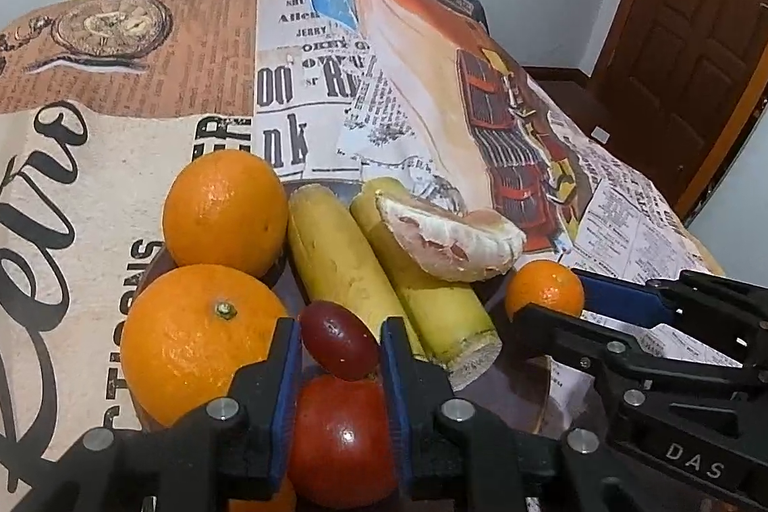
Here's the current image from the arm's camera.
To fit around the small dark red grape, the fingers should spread 1.9 centimetres.
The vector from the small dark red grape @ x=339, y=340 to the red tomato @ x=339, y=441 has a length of 3.3 centimetres.
